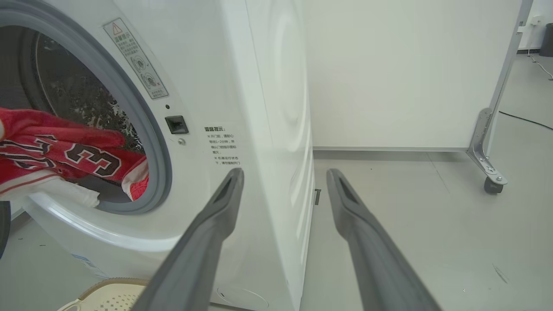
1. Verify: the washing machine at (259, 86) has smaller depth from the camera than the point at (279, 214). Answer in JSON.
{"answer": true}
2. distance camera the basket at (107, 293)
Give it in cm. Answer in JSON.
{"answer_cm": 41.8}
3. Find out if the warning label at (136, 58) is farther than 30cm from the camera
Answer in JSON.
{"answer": false}
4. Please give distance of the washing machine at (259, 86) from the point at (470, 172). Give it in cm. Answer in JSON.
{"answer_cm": 87.7}
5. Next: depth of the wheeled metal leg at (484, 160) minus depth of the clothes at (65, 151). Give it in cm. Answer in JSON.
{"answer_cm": 36.6}
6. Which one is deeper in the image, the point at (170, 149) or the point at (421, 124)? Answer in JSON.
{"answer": "point at (421, 124)"}
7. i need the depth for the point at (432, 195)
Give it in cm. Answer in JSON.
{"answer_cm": 66.8}
